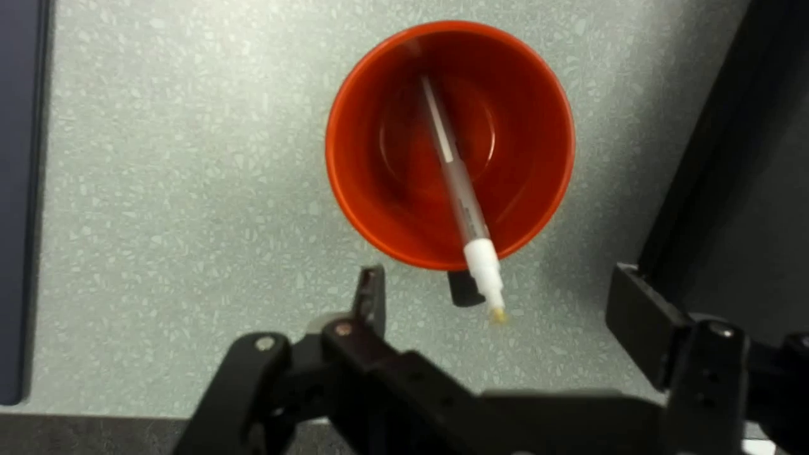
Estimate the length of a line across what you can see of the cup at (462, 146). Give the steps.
Physical size ≈ 8.7 cm
Opposite edges: (325, 146), (574, 146)
Size in the image = 574 − 325 = 249 px
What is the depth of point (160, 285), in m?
0.272
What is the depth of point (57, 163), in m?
0.254
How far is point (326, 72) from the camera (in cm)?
24.1
